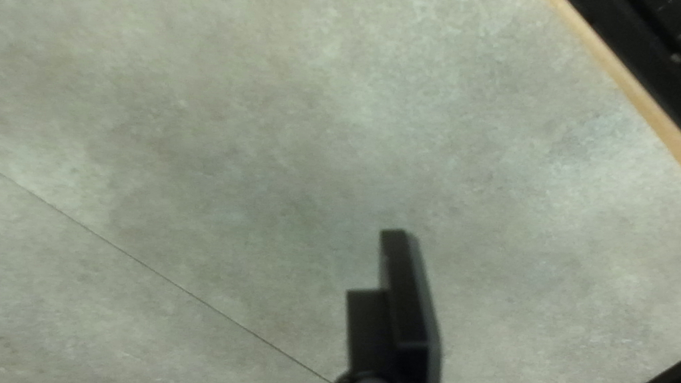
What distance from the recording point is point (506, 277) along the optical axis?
0.274m

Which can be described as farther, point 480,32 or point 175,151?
point 175,151

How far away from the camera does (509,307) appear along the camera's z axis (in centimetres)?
28.2

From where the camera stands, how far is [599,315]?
284 millimetres

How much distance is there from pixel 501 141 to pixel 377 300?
127mm

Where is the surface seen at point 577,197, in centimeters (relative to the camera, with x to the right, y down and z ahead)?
(8.5, 0.2, 25.6)

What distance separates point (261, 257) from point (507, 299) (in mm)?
98

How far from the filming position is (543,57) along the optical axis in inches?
9.07

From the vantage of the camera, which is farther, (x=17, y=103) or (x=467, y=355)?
(x=467, y=355)

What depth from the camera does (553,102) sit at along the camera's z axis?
0.780 feet

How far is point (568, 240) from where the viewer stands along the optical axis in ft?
0.872

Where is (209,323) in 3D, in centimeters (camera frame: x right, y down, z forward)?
(-5.2, 5.3, 28.6)

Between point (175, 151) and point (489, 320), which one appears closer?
point (175, 151)

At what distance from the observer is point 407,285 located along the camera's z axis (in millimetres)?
123

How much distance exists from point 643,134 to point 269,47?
0.128 metres

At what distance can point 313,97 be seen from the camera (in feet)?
0.777

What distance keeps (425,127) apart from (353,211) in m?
0.041

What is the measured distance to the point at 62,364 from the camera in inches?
11.73

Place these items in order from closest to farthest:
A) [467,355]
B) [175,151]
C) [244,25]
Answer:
[244,25] → [175,151] → [467,355]

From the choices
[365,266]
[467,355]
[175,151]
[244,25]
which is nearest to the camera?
[244,25]

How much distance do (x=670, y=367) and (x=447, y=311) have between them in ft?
0.339

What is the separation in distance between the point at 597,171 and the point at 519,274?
0.049 m

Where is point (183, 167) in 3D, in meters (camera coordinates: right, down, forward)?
(-0.054, -0.008, 0.250)
